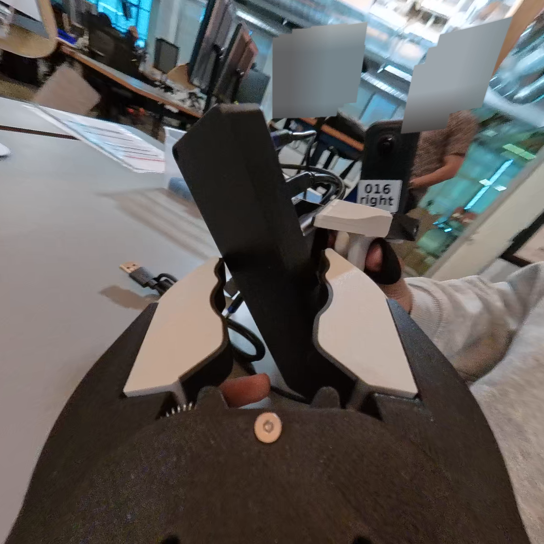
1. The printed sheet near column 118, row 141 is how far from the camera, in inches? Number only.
21.1
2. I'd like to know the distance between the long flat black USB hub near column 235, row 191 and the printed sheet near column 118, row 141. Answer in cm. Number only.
62.6
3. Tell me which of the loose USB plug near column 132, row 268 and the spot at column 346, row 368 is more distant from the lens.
loose USB plug near column 132, row 268
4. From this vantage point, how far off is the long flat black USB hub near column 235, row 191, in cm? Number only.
9.4
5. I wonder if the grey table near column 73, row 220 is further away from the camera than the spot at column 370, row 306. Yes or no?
Yes.
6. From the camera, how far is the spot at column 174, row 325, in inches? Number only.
3.2
